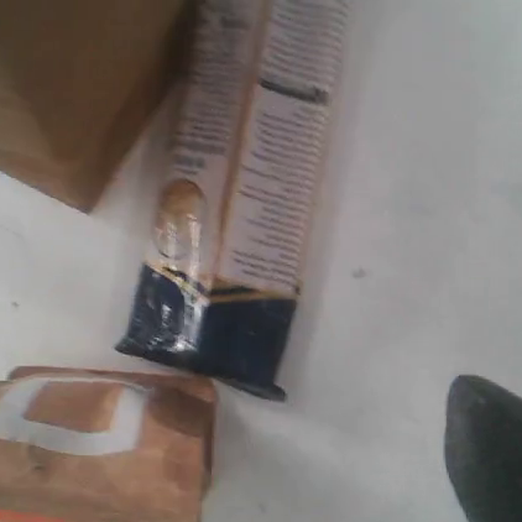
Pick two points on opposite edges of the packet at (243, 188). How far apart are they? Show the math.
True span ~ 8.4 cm
Edges: (168, 176), (315, 200)
Span in the image = sqrt((315 - 168)**2 + (200 - 176)**2) = 149 px
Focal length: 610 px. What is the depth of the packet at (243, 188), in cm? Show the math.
Depth = focal length * true span / span in the image = 610 * 8.4 / 149 = 34.4 cm
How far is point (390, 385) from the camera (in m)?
0.355
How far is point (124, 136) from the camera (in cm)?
35.1
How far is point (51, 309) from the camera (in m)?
0.366
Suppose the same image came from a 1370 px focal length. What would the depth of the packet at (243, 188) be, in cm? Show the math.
Depth = focal length * true span / span in the image = 1370 * 8.4 / 149 = 77.2 cm
